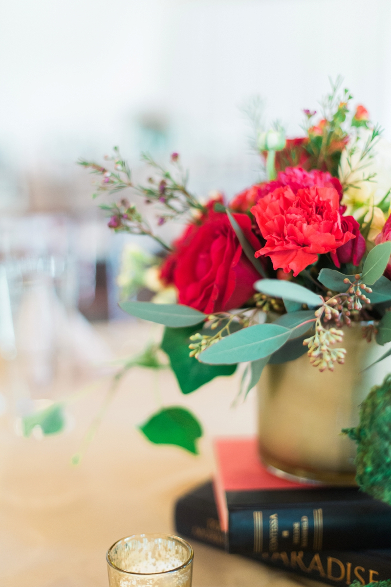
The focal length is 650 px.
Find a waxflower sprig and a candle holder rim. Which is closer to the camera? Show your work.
Waxflower sprig: at (151, 193), depth ≈ 52.8 cm
Candle holder rim: at (156, 535), depth ≈ 43.5 cm
Depths: 43.5 < 52.8
Closer to the camera: candle holder rim
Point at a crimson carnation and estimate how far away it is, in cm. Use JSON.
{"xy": [282, 181], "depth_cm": 46.4}
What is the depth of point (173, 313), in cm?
46.5
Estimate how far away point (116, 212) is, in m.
0.53
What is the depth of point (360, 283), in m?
0.42
